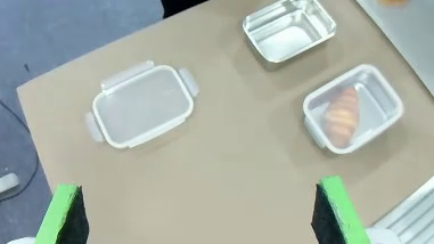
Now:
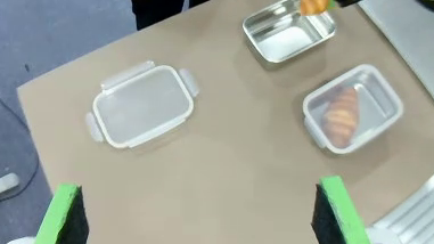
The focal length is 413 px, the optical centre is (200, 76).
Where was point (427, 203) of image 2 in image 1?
[427, 203]
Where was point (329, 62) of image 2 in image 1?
[330, 62]
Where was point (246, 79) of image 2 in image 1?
[246, 79]
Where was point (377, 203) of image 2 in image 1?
[378, 203]
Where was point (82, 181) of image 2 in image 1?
[82, 181]
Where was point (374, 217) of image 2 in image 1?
[374, 217]
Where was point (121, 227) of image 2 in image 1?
[121, 227]
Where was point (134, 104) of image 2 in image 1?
[134, 104]
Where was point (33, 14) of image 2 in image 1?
[33, 14]
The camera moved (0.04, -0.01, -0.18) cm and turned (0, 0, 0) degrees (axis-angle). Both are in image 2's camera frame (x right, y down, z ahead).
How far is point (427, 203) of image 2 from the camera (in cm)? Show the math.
Match in image 1: (427, 203)
Lens distortion: too large to triangulate
Depth ≈ 85.0 cm
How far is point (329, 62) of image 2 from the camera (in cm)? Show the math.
Match in image 1: (330, 62)
Lens distortion: too large to triangulate
Depth ≈ 87.4 cm
